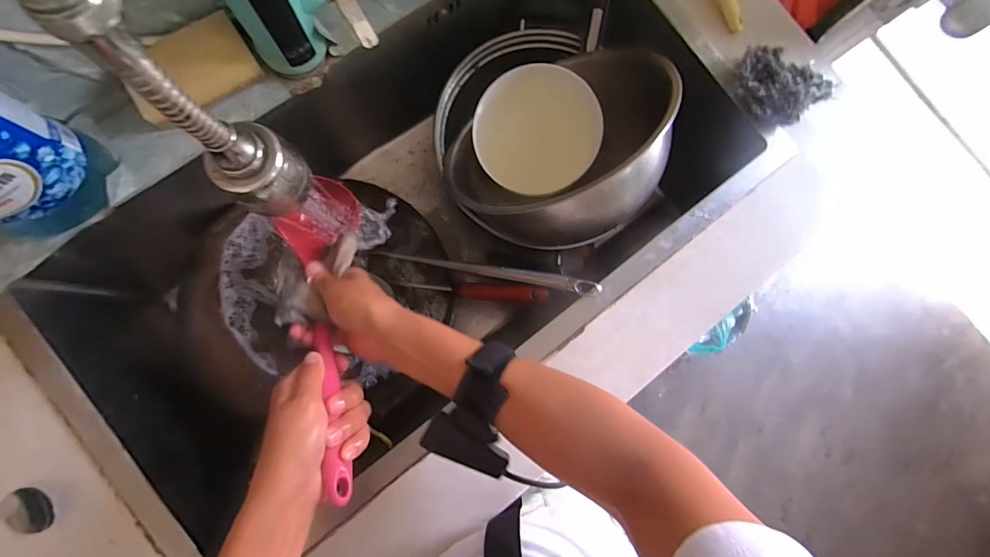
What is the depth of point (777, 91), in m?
0.464
